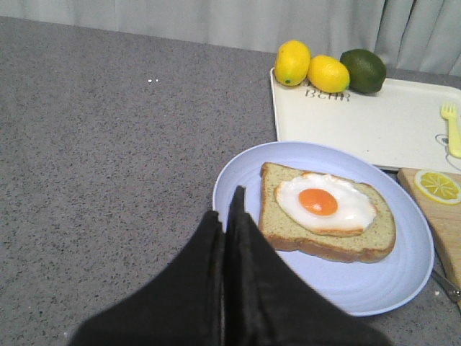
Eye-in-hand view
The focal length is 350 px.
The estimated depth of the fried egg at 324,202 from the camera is 36.8cm.
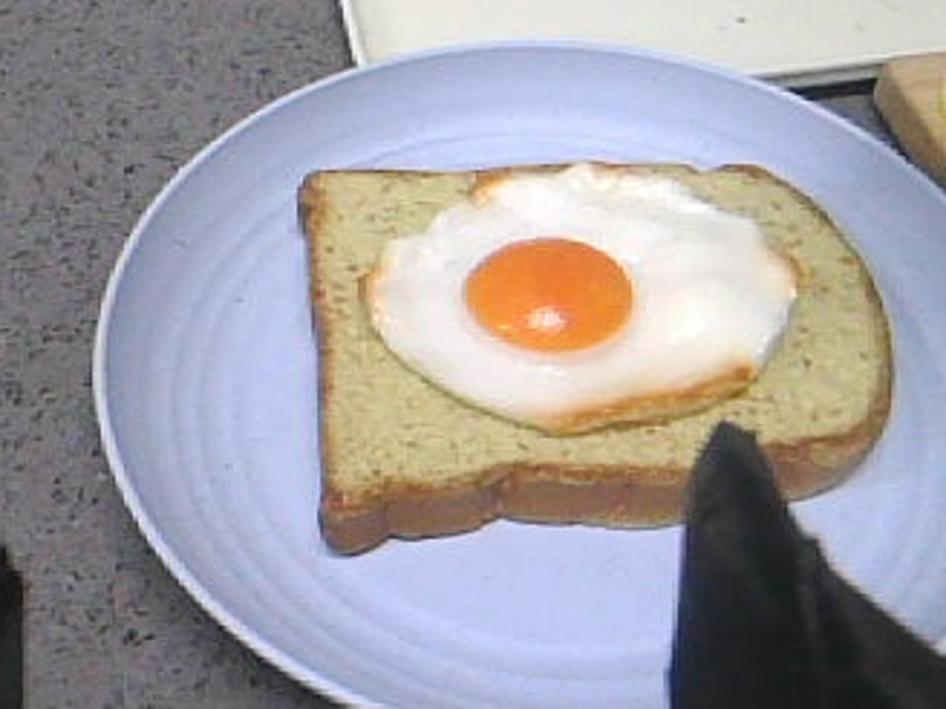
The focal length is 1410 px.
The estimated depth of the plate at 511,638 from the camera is 31.3cm.
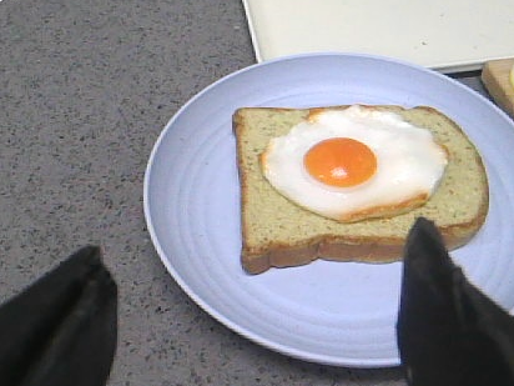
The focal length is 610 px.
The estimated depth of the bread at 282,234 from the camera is 32.3cm.
